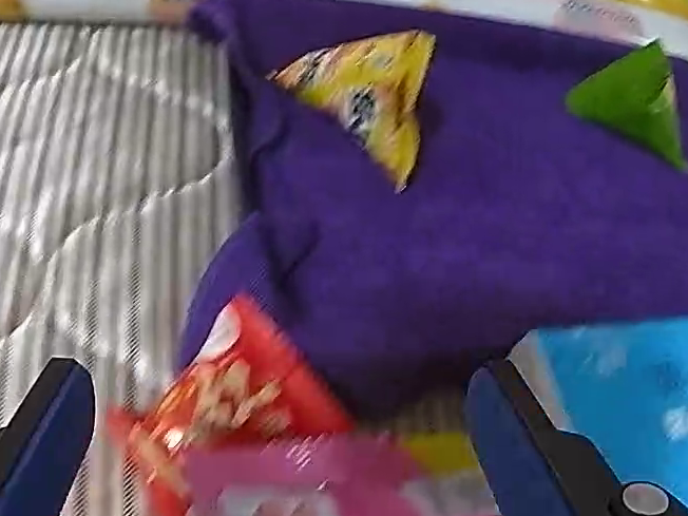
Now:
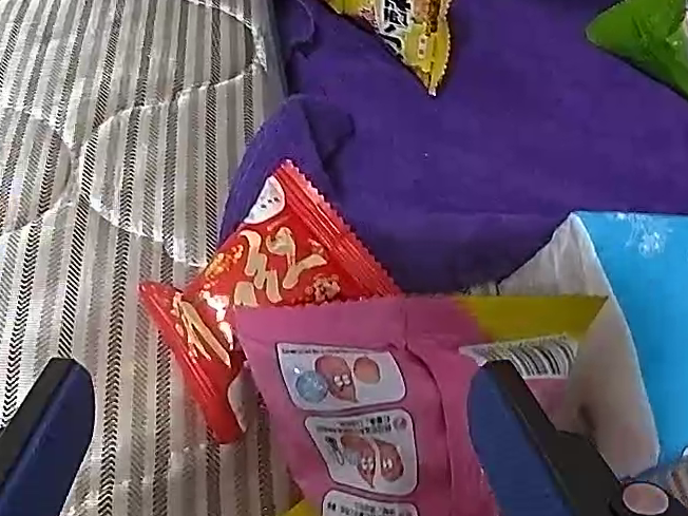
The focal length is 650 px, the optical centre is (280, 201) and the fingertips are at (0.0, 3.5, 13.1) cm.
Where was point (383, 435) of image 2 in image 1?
out of view
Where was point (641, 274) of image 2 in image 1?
[597, 395]
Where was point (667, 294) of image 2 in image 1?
[624, 414]
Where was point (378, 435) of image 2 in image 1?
out of view
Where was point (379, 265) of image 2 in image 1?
[332, 394]
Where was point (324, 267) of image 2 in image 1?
[276, 401]
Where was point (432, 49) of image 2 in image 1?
[399, 144]
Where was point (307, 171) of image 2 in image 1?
[262, 299]
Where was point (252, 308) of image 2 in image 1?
[203, 449]
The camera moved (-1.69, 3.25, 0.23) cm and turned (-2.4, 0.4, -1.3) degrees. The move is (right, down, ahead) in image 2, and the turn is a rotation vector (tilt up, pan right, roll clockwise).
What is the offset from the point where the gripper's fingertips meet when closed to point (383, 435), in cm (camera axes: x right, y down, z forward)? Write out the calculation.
Same point in image 1: out of view, so can't triangulate
Estimated depth ≈ 14.1 cm
Right of the camera ≈ 2.4 cm
Down from the camera ≈ 5.4 cm
Offset = (right, down, depth) − fingertips = (2.4, 5.4, 14.1) − (0.0, 3.5, 13.1) = (2.4, 1.9, 1.0) cm
Would closing now pinch that exact spot? no
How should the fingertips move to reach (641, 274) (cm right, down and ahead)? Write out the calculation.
Same point in image 1: (597, 395)
Lens distortion: too large to triangulate
Estimated depth ≈ 18.0 cm
Right of the camera ≈ 11.3 cm
Down from the camera ≈ 2.3 cm
Offset = (right, down, depth) − fingertips = (11.3, 2.3, 18.0) − (0.0, 3.5, 13.1) = (11.3, -1.2, 4.9) cm
Would closing now pinch that exact spot? no
